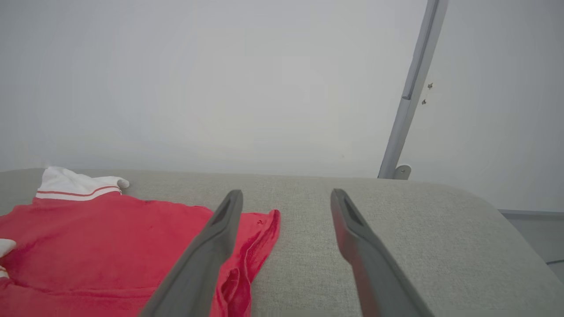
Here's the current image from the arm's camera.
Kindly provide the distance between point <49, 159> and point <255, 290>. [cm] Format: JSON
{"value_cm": 73.3}
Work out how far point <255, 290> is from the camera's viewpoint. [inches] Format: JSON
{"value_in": 8.9}
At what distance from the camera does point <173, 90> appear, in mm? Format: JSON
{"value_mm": 482}
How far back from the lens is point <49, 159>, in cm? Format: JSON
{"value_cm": 57.7}
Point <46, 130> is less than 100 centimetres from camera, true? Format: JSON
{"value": true}
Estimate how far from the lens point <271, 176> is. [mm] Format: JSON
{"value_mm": 397}
